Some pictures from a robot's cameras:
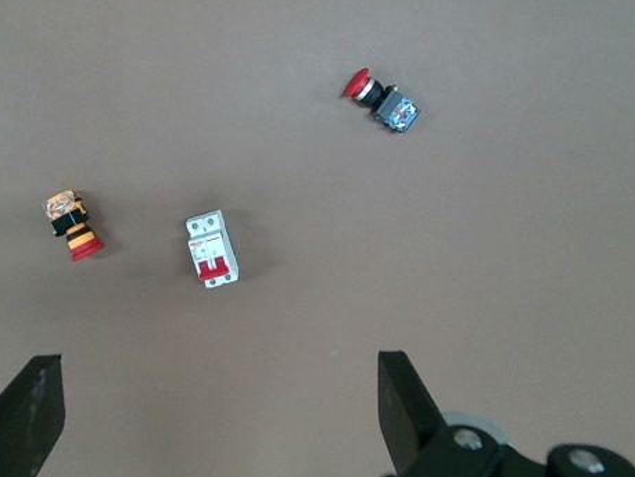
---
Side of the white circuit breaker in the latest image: left.
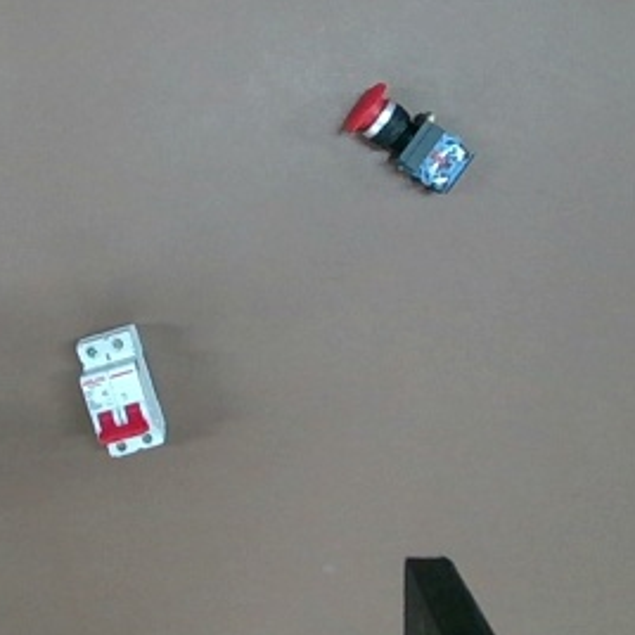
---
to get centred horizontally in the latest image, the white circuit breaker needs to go right.
